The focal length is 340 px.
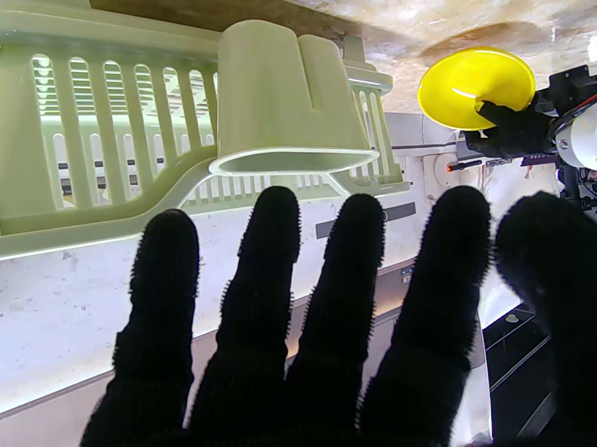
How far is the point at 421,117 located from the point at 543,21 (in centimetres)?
51.9

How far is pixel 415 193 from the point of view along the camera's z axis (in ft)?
3.115

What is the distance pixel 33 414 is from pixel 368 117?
610 mm

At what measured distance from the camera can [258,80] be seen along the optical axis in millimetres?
237

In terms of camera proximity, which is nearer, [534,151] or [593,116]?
[593,116]

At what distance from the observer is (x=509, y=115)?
1.528ft

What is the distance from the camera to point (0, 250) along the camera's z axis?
0.634ft

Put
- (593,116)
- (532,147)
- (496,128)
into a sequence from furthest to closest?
(496,128) > (532,147) > (593,116)

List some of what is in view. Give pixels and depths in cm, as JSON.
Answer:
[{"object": "yellow bowl", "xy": [475, 83], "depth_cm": 50.5}]

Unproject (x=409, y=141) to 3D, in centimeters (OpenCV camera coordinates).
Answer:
(30.5, -22.5, 92.4)

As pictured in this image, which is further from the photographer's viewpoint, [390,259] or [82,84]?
[390,259]

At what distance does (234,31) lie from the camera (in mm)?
244

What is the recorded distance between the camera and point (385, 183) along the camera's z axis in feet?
1.275

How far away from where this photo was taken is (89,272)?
1.795ft

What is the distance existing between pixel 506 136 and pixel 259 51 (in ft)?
1.297

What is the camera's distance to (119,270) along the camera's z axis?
0.576 m

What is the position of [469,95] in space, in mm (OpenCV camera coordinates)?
(268, -201, 522)

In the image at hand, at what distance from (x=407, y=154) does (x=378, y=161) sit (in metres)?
0.572
